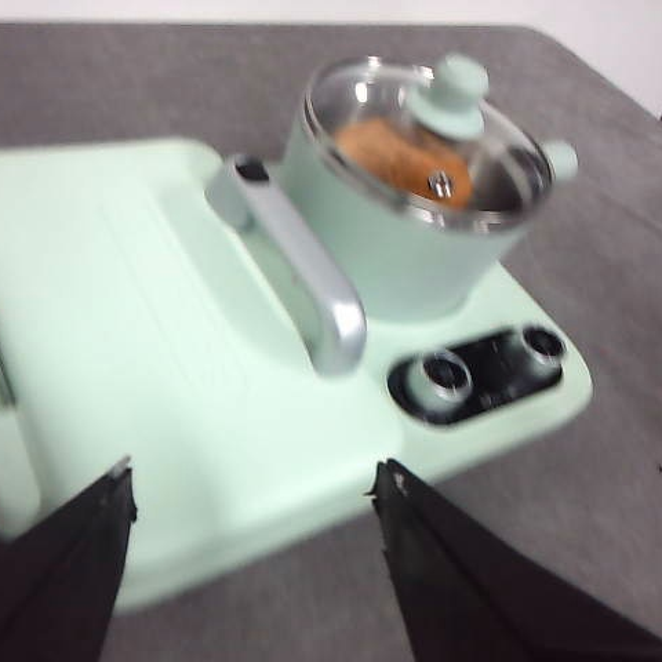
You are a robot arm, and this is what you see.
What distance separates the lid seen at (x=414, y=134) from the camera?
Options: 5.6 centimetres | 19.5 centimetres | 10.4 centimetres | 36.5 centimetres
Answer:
36.5 centimetres
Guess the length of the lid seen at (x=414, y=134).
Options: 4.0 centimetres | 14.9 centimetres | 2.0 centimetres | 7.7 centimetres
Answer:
14.9 centimetres
